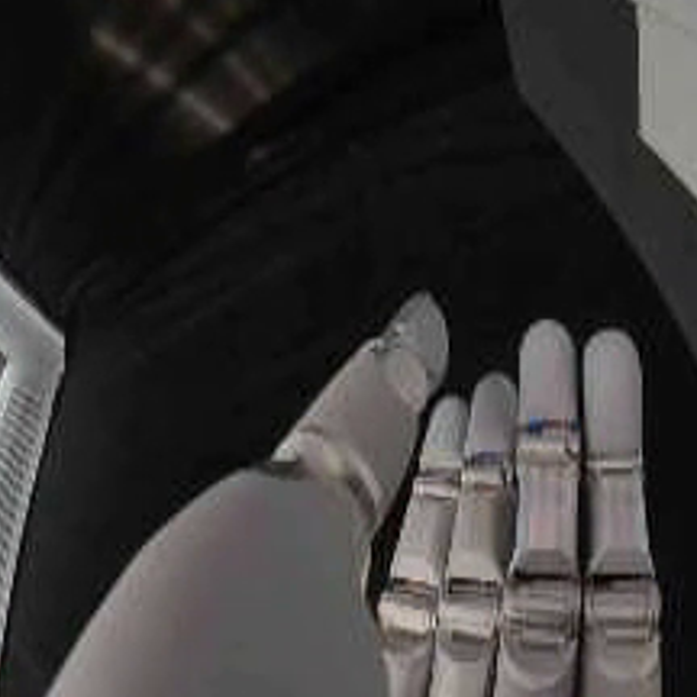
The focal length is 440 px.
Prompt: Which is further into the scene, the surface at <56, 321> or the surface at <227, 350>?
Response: The surface at <56, 321>

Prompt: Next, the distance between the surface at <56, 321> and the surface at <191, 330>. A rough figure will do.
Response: 88 cm

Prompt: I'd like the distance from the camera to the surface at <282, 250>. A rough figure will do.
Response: 104 cm

